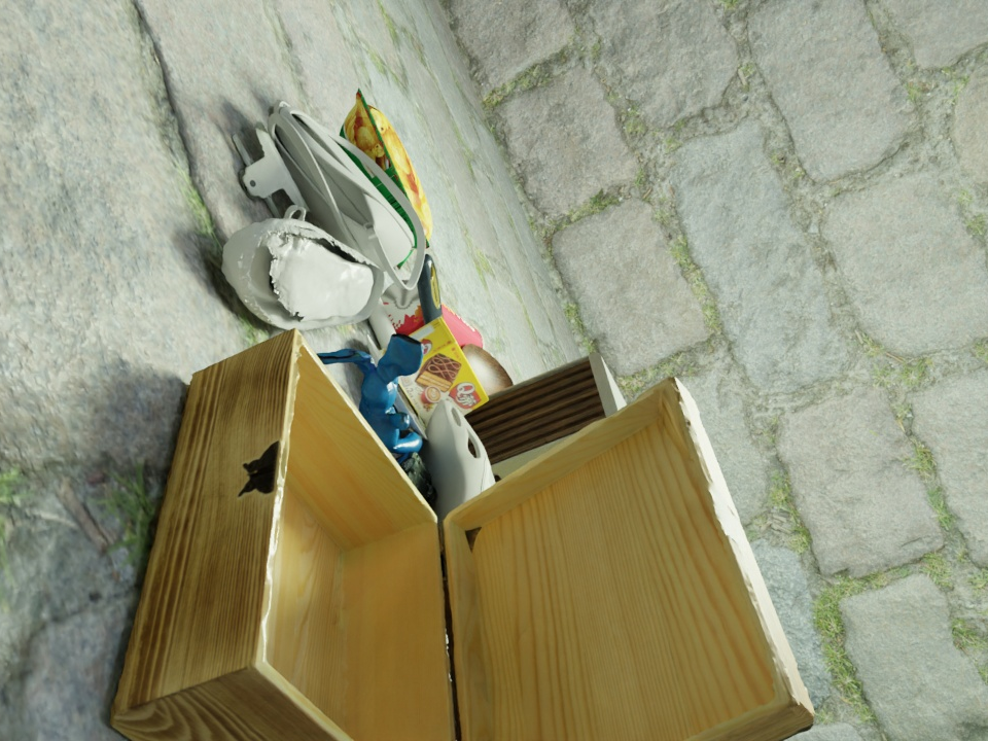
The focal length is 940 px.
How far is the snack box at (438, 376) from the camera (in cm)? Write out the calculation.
Edge pixels: (420, 326), (468, 413)
Real span ≈ 11.8 cm
Apparent span = √((468 - 420)² + (413 - 326)²) = 99 px
Depth = focal length × real span / apparent span = 940 × 11.8 / 99 = 112.0 cm
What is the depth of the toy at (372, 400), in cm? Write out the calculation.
Edge pixels: (323, 352), (404, 461)
Real span ≈ 13.5 cm
Apparent span = √((404 - 323)² + (461 - 352)²) = 136 px
Depth = focal length × real span / apparent span = 940 × 13.5 / 136 = 93.3 cm
